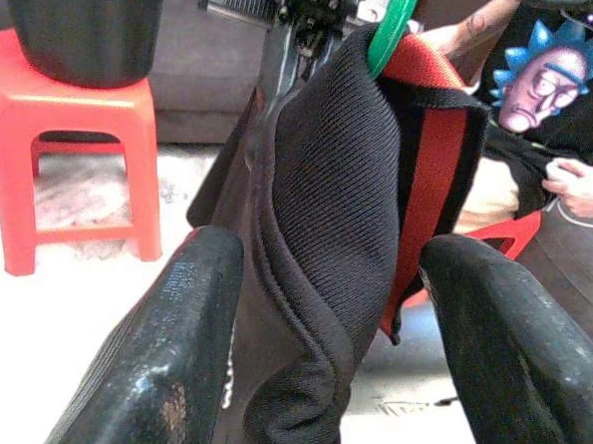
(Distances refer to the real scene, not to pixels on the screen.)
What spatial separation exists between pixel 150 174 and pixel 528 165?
78.2cm

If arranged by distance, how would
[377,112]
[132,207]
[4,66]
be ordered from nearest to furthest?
[377,112] < [4,66] < [132,207]

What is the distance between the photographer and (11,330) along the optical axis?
799mm

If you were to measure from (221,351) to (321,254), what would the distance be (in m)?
0.033

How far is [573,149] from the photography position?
0.801m

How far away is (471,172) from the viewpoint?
103 mm

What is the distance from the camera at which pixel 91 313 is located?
0.871 m

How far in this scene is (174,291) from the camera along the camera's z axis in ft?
0.216

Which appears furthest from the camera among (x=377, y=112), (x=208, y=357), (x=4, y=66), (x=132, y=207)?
(x=132, y=207)

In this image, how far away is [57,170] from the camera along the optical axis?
108.6 cm

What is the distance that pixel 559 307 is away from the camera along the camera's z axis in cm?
6.6

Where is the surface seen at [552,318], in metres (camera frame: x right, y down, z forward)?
(0.040, 0.015, 0.063)

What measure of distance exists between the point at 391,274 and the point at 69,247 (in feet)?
3.335

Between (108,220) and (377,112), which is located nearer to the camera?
(377,112)

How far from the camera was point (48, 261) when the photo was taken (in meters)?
0.914

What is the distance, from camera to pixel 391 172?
0.306 feet

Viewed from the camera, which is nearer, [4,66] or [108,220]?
[4,66]

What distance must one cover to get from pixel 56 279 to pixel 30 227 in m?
0.138

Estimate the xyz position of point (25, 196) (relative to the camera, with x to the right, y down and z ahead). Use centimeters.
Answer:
(-51.9, -4.8, 78.0)

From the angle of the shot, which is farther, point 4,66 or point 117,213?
point 117,213

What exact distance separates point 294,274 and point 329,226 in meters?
0.014

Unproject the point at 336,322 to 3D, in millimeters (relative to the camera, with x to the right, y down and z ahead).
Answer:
(9, 23, 93)

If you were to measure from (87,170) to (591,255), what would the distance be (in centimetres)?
122.7
